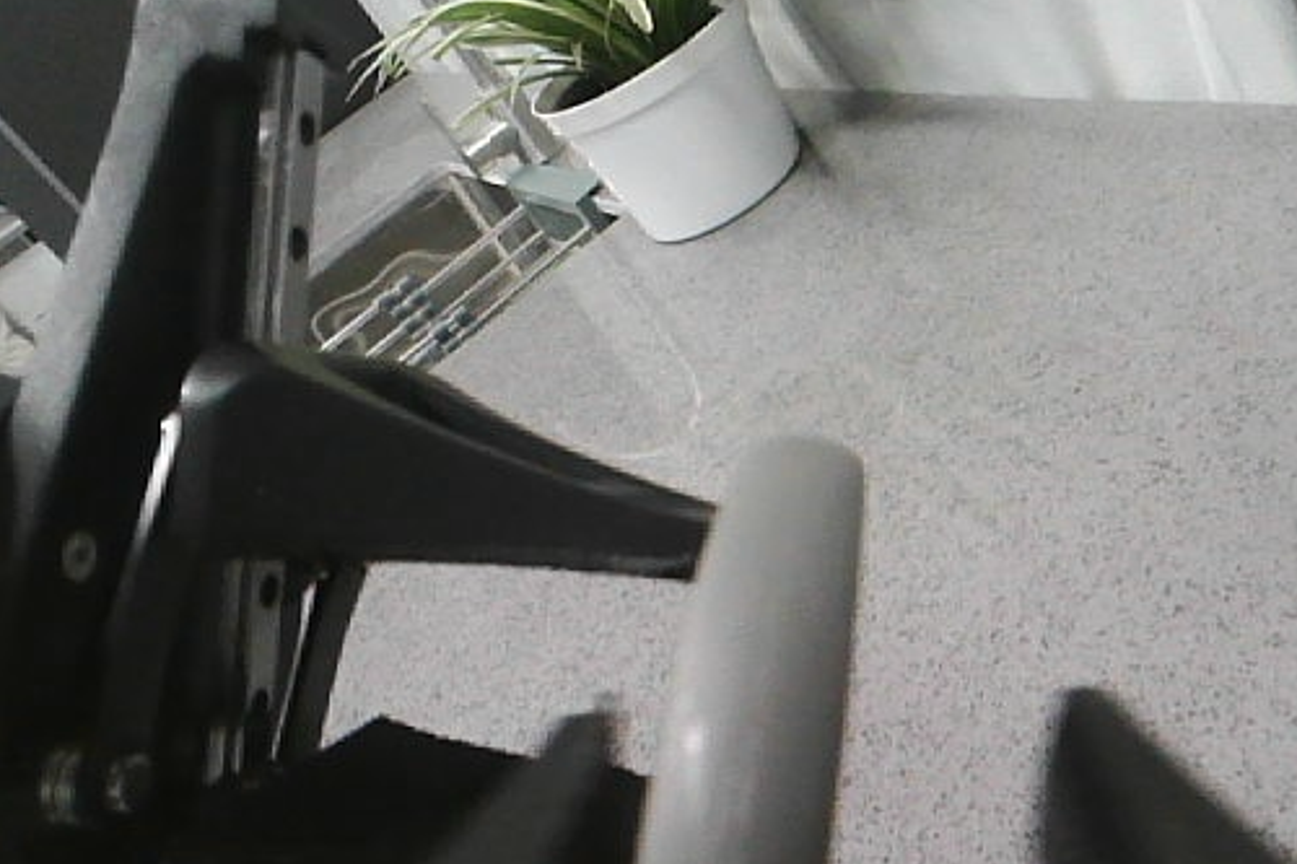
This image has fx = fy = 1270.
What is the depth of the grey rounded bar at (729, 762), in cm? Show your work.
Physical size ≈ 1.1 cm
Edges: (661, 756), (839, 773)
Size in the image = √((839 - 661)² + (773 - 756)²) = 179 px
Distance from the camera = focal length · physical size / size in the image = 1270 · 1.1 / 179 = 7.8 cm
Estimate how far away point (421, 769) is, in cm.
15.9
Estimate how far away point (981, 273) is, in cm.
75.0
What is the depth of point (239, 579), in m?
0.166
